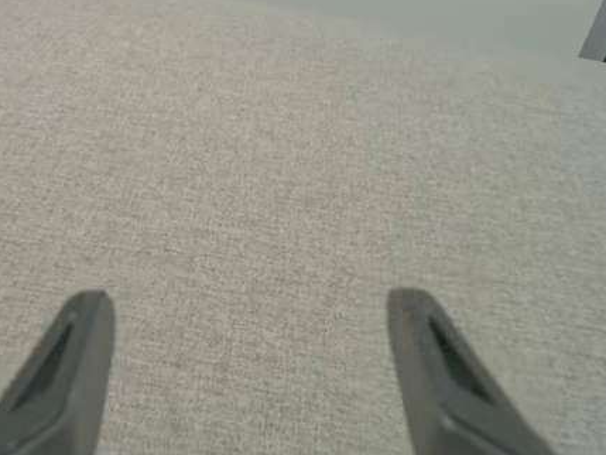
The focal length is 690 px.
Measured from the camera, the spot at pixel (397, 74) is 380 millimetres away.
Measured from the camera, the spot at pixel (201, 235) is 241 millimetres away.
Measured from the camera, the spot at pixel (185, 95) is 321 millimetres away.
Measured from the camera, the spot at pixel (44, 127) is 281 millimetres away.
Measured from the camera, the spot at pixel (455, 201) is 282 millimetres away.
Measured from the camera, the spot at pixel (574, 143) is 342 millimetres away.
